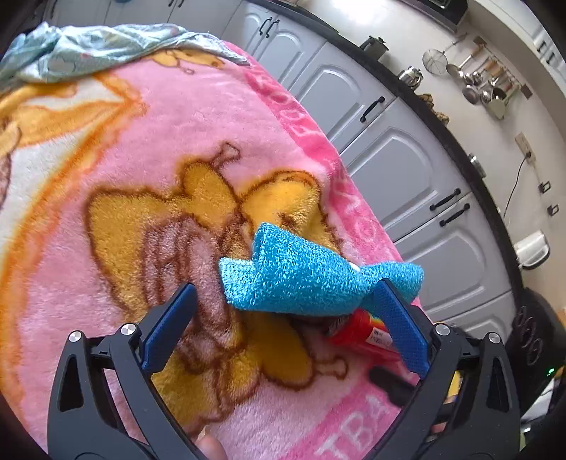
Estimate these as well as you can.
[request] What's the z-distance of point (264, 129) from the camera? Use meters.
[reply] ~0.237 meters
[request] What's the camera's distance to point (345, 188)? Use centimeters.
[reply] ~26.9 centimeters
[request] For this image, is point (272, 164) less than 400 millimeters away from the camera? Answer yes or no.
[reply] Yes
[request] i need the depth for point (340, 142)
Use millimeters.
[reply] ~780 millimeters
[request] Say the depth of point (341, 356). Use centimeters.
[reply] ~14.4 centimeters
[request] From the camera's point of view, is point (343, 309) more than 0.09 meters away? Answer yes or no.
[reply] Yes
